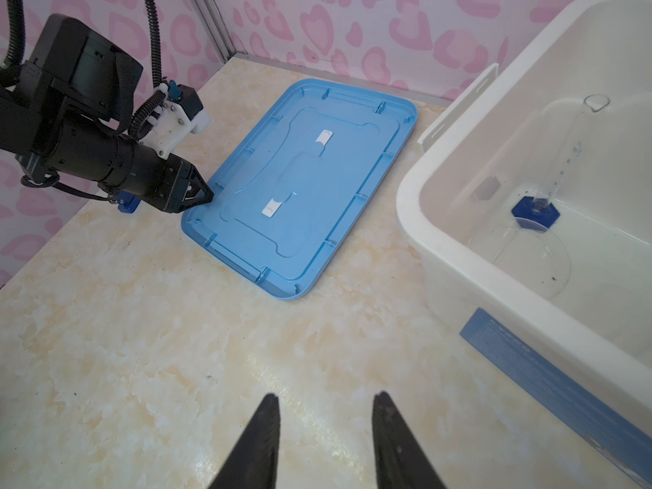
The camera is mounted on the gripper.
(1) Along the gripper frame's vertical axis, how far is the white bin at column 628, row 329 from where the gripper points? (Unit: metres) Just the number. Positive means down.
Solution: 0.084
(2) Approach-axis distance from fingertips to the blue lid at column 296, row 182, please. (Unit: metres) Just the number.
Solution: 0.350
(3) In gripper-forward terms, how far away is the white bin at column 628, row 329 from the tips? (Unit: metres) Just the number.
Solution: 0.128
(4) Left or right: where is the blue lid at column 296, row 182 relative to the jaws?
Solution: left
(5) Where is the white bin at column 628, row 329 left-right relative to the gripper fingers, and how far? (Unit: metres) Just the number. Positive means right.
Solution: 0.275
